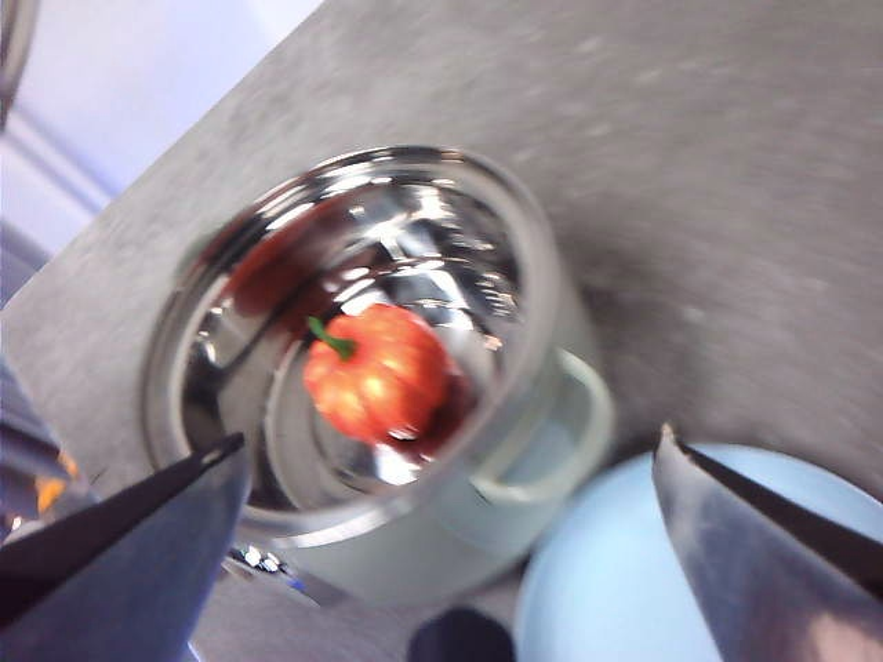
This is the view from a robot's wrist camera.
- To tap the steamer on the edge nearest to the gripper, which edge should the gripper aim for, left or right as seen by the camera?
- Left
- To make the pumpkin's bounding box enclose the steamer as well, do you extend it on the right or left side?
- Right
